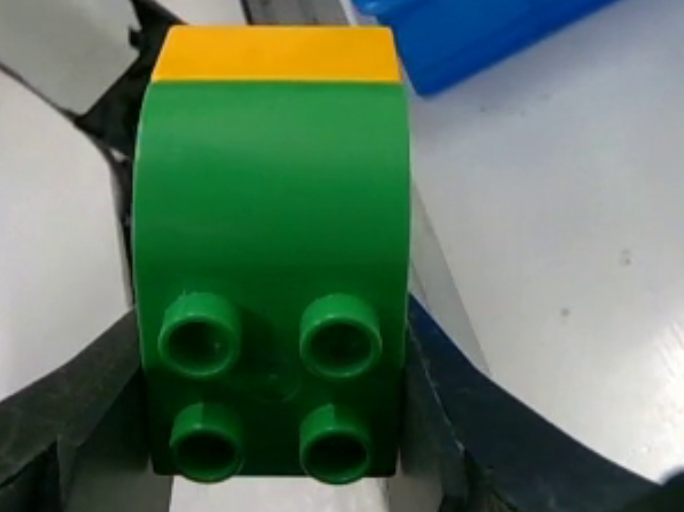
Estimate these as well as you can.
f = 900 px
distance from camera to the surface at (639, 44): 502 mm
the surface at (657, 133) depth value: 468 mm
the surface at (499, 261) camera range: 471 mm
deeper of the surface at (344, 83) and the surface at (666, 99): the surface at (666, 99)
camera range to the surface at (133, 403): 107 mm
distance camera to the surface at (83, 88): 436 mm
